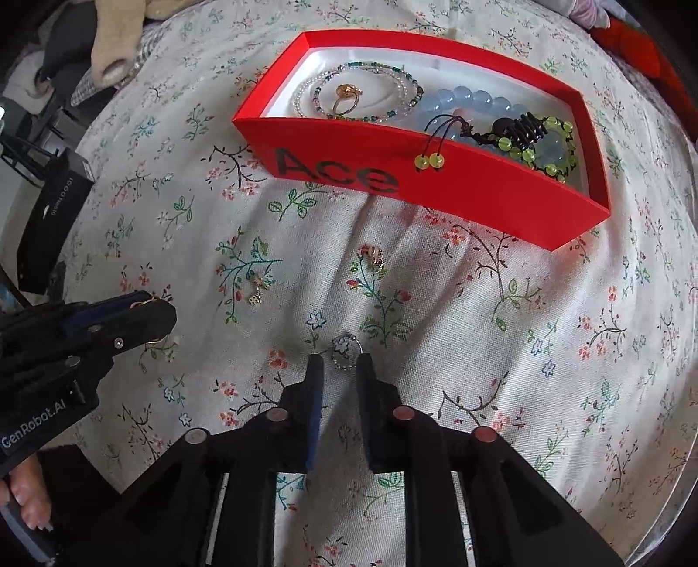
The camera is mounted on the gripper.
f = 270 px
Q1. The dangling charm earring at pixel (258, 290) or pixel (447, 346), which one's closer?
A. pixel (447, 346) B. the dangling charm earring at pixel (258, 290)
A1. A.

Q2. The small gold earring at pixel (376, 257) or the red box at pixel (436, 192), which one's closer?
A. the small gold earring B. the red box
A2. B.

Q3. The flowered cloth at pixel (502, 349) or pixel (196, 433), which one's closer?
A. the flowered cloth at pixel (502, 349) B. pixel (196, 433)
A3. B.

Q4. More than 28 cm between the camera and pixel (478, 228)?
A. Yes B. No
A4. B.

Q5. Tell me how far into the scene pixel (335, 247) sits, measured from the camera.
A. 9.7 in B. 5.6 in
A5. B.

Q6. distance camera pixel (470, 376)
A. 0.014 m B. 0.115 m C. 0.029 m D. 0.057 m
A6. B.

